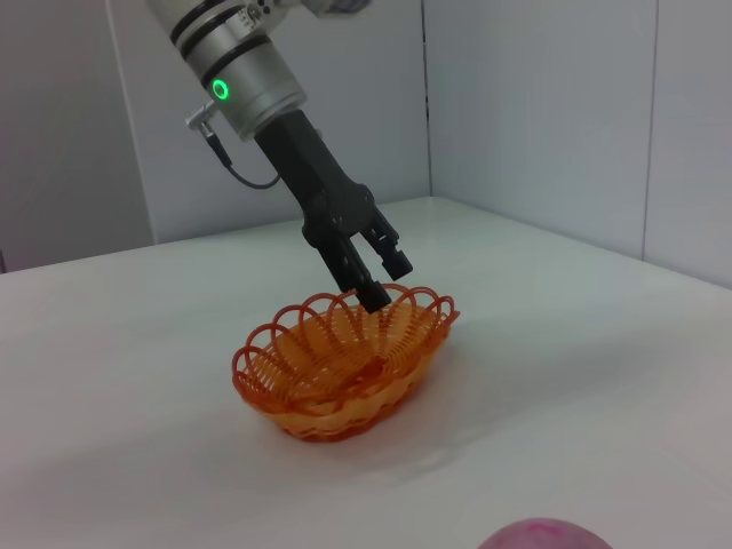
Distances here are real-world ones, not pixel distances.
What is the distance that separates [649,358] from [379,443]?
0.208m

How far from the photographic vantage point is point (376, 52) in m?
0.941

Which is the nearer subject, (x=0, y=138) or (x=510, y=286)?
(x=510, y=286)

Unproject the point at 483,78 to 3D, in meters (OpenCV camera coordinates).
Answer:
(0.136, -0.245, 0.859)

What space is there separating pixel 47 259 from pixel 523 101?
0.720 metres

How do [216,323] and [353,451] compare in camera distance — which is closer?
[353,451]

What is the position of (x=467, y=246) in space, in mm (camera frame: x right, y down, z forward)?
(104, -33, 767)

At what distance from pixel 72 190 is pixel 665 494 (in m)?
0.919

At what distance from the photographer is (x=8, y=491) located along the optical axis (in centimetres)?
38.7

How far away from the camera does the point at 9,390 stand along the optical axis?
50.8 cm

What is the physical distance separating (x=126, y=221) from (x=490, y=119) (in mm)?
542

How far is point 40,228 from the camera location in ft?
3.352

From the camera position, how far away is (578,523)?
0.328m

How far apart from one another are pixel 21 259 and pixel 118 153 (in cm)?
21.2

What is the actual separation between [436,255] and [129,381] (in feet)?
1.162

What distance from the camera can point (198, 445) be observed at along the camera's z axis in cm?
41.8

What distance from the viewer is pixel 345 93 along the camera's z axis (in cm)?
93.8

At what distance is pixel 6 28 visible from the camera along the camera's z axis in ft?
3.020

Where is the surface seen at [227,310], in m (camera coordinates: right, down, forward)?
(-0.133, 0.031, 0.632)

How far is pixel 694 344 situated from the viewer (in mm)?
499

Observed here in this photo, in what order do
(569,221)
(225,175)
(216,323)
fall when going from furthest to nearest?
(225,175)
(569,221)
(216,323)

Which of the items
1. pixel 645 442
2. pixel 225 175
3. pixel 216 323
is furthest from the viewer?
pixel 225 175

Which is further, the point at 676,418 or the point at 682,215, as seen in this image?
the point at 682,215
